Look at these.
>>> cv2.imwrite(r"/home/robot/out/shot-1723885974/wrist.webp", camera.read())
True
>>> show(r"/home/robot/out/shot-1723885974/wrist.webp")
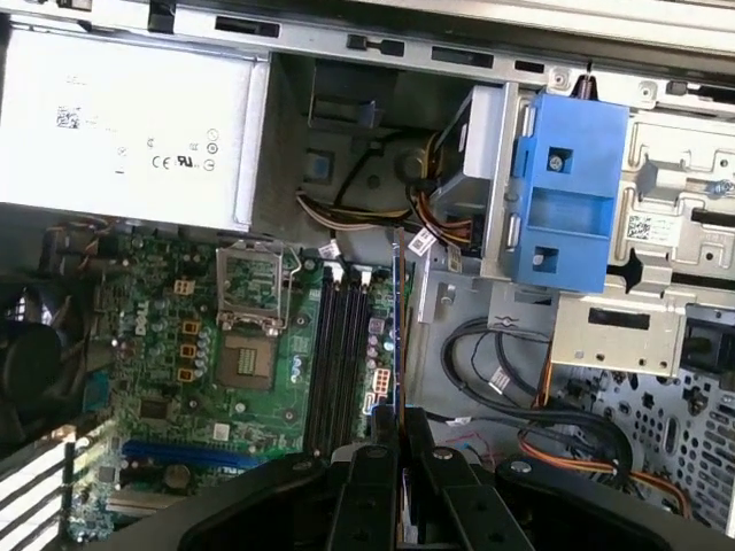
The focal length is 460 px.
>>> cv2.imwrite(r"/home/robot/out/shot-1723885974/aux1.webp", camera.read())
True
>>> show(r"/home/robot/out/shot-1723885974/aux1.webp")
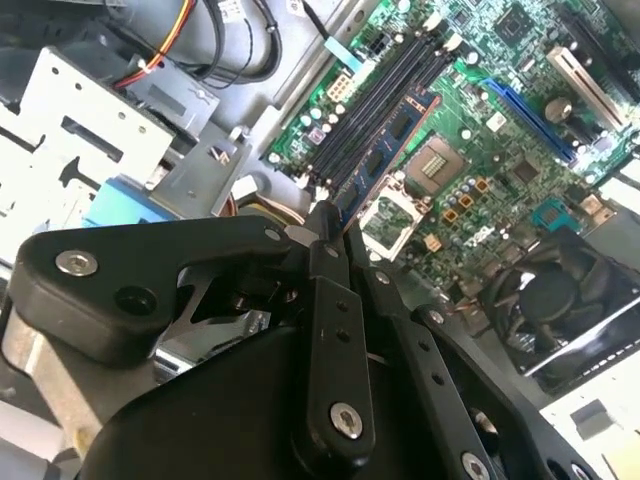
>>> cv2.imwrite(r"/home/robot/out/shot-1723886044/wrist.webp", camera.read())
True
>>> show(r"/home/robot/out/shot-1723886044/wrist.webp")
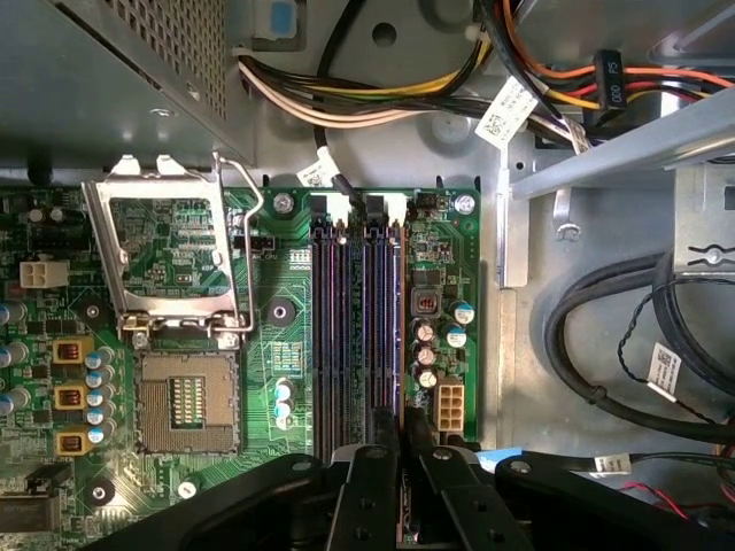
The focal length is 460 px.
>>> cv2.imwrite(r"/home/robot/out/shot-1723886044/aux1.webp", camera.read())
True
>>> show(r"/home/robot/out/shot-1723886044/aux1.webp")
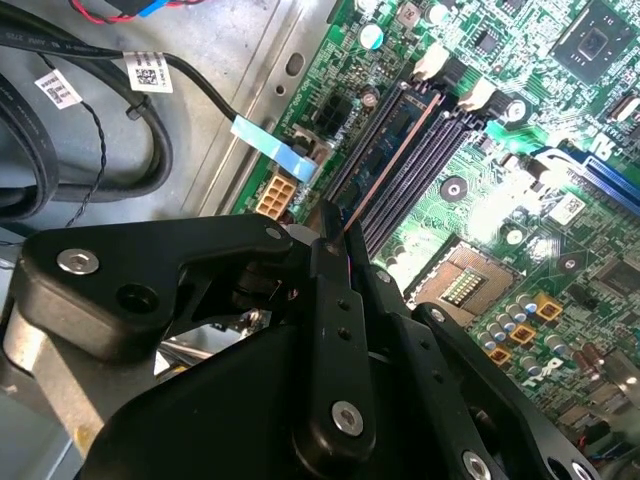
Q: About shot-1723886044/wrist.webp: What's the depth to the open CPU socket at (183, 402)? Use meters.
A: 0.182
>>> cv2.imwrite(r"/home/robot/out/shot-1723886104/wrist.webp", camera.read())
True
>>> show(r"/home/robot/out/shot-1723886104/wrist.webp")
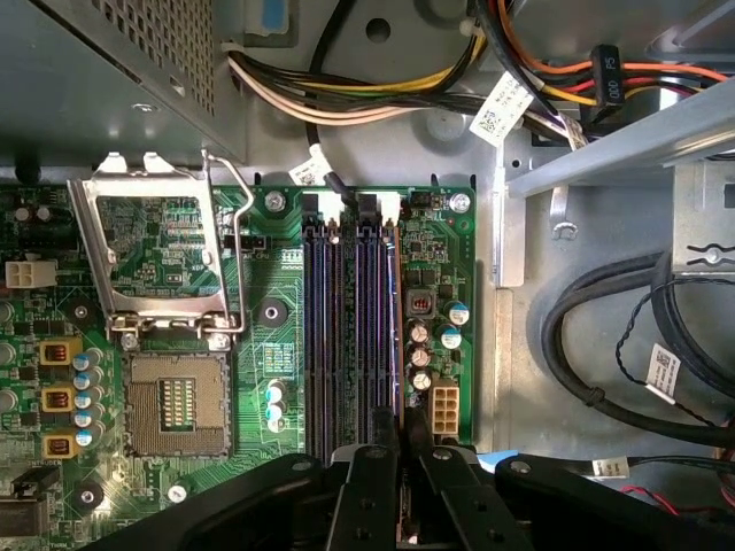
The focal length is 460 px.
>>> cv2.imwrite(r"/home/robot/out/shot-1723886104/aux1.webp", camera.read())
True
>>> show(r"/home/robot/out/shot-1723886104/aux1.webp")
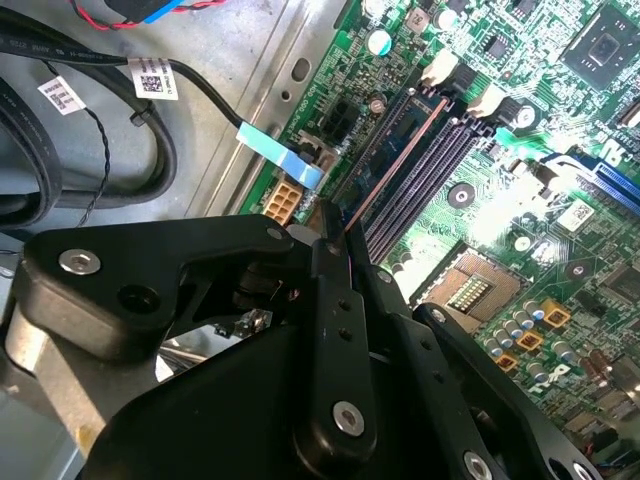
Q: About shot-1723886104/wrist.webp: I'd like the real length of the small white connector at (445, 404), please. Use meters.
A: 0.021
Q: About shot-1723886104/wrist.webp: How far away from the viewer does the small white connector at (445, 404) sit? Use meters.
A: 0.172
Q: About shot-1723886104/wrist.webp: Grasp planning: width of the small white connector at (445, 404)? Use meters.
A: 0.011
